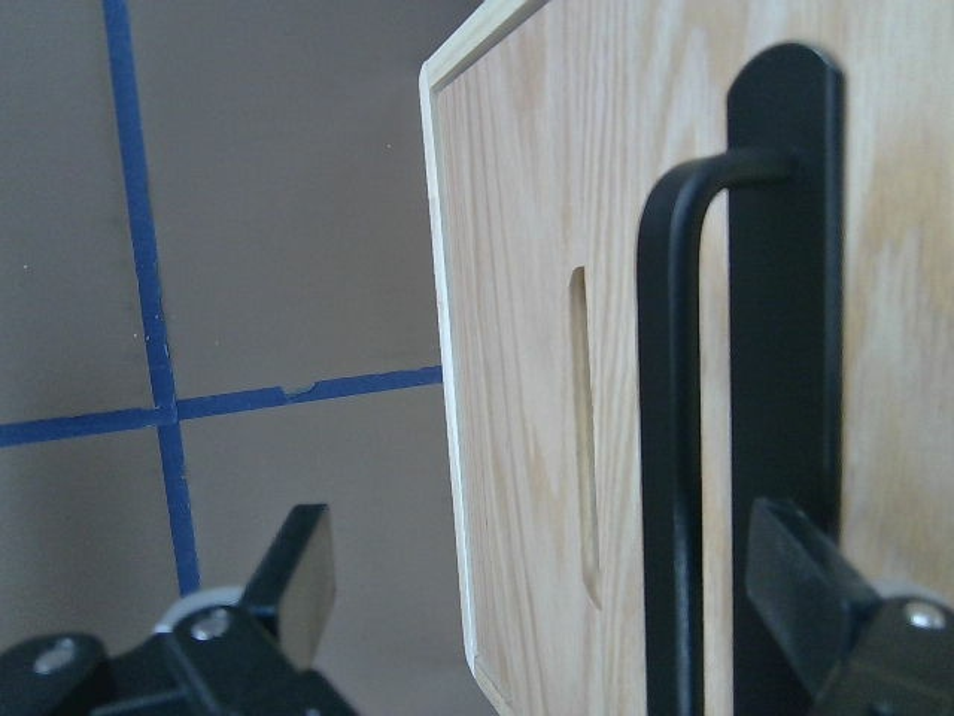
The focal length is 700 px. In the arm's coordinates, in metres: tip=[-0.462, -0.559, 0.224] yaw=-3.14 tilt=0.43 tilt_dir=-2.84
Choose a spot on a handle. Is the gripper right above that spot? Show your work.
Handle: at (780, 167)
Spot straight below the gripper: (349, 400)
Error right in the image ≈ 0.047 m
Error up in the image ≈ 0.079 m
Image right, in the arm's axes = (cos(yaw), sin(yaw)) = (cos(-3.14), sin(-3.14)) = (-1.000, -0.002)
Image up, in the arm's axes = (-sin(yaw), cos(yaw)) = (0.002, -1.000)
Move = error right * image right + error up * image up = 0.047 * (-1.000, -0.002) + 0.079 * (0.002, -1.000) = (-0.047, -0.079) m
Goal = tip + move = (-0.462, -0.559) + (-0.047, -0.079) = (-0.509, -0.638) m
Length of the move = sqrt((-0.047)^2 + (-0.079)^2) = 0.092 m
Lined up (within 0.02 m)? 0.092 >= 0.02, so no
